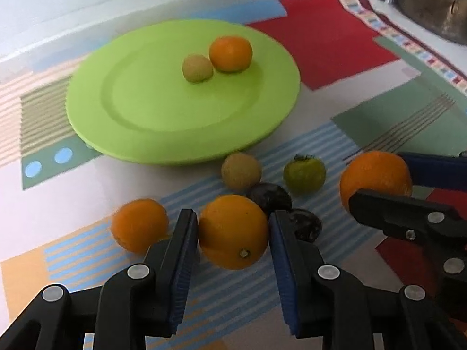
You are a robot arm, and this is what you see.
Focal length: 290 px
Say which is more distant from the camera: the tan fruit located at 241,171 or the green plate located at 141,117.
the green plate

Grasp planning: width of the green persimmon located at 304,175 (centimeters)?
3.0 centimeters

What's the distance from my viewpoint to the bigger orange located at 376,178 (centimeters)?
13.3 centimeters

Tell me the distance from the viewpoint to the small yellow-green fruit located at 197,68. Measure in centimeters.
25.7 centimeters

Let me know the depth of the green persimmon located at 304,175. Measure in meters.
0.183 meters

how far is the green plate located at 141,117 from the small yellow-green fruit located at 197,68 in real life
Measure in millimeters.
68 millimeters

